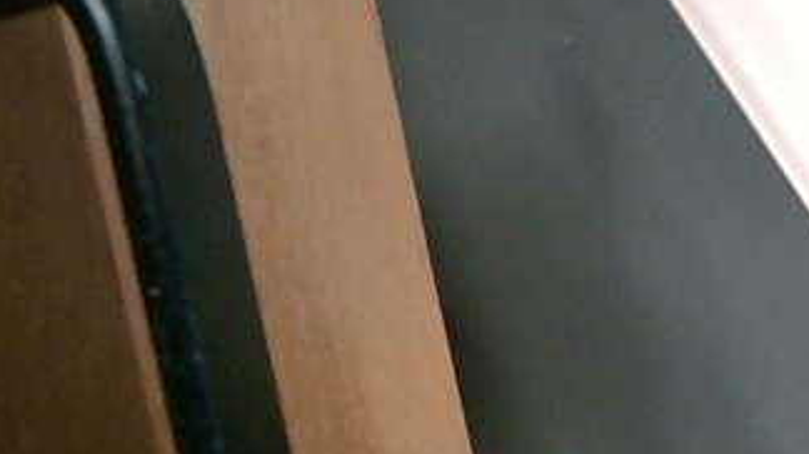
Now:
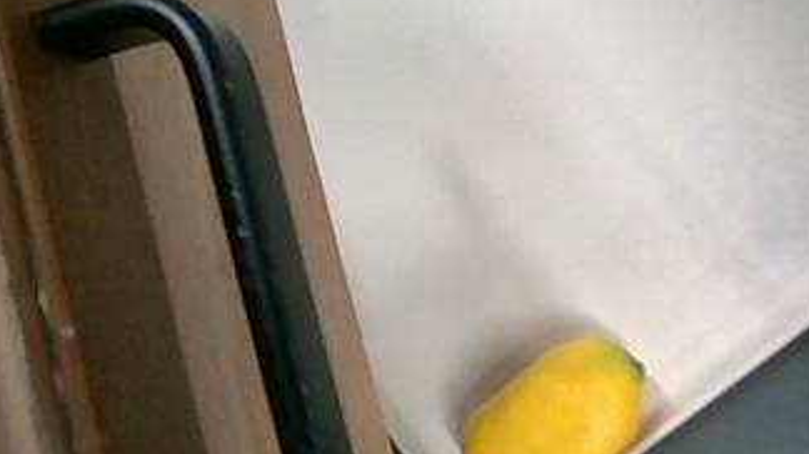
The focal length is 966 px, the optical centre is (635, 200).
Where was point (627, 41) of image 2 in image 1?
out of view
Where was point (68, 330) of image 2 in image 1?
moved
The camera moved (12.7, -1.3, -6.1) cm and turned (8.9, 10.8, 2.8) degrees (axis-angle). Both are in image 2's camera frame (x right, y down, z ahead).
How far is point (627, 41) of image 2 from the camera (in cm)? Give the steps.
In image 1: out of view, so can't triangulate
Depth by eye ≈ 40.6 cm
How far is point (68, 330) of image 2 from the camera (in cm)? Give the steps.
In image 1: it moved, so can't triangulate
Depth by eye ≈ 15.4 cm
